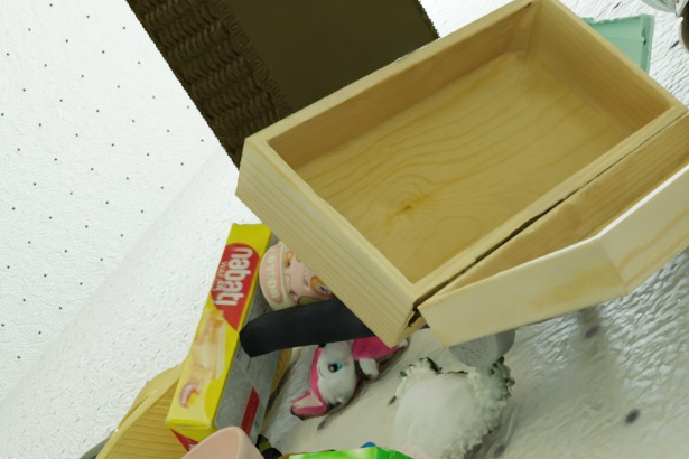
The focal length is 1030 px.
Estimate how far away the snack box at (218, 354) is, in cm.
85.7
